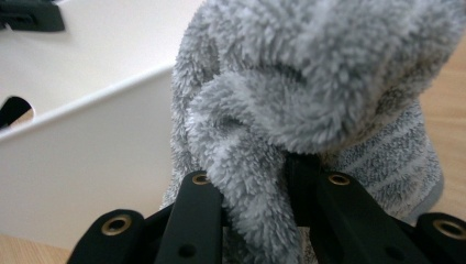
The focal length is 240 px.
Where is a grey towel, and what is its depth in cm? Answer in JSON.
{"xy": [308, 83], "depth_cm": 6.7}
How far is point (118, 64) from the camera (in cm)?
26.2
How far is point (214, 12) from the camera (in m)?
0.074
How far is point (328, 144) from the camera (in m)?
0.070
